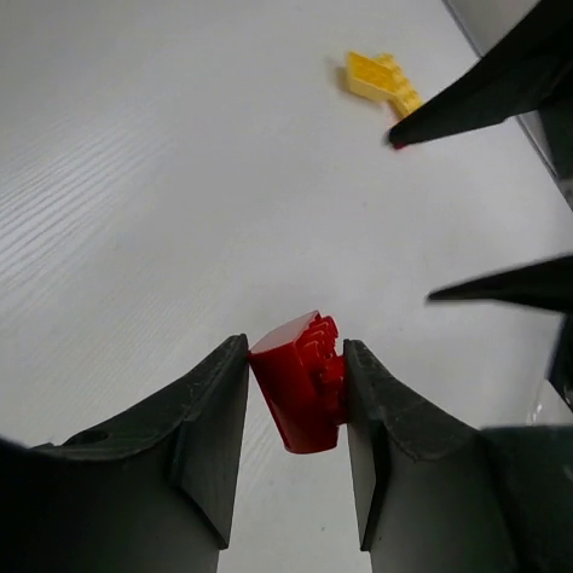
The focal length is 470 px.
Which is closer to where the photo was taken from, the small red lego located at (297, 365) or the yellow lego located at (370, 79)? Answer: small red lego
The small red lego located at (297, 365) from the yellow lego located at (370, 79), distance in inches? Just the number. Answer: 17.0
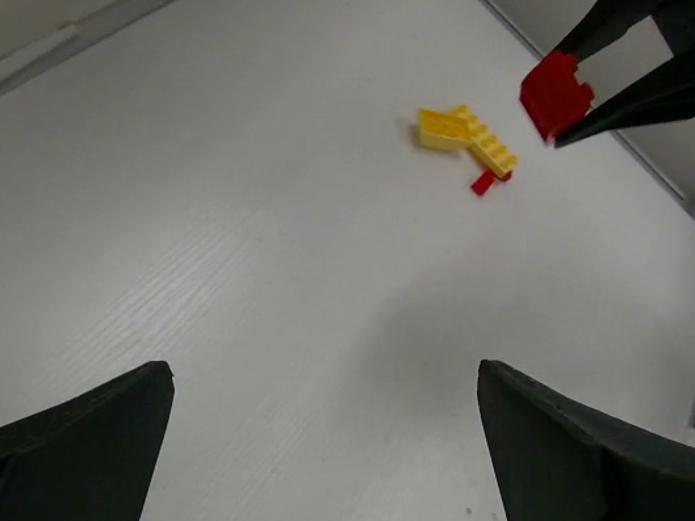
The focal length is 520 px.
Which is closer to where the photo was taken from, the small red lego located at (555, 101) or the yellow lego located at (444, 131)? Answer: small red lego
The small red lego located at (555, 101) from the yellow lego located at (444, 131), distance in inches? Just the number. Answer: 11.8
